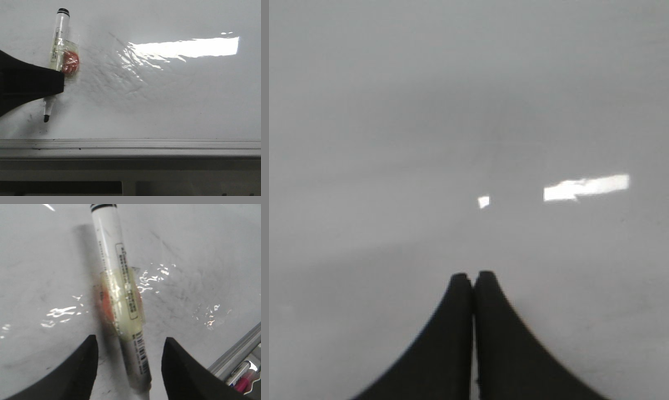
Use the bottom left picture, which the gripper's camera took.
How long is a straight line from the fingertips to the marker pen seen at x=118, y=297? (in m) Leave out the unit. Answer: 0.032
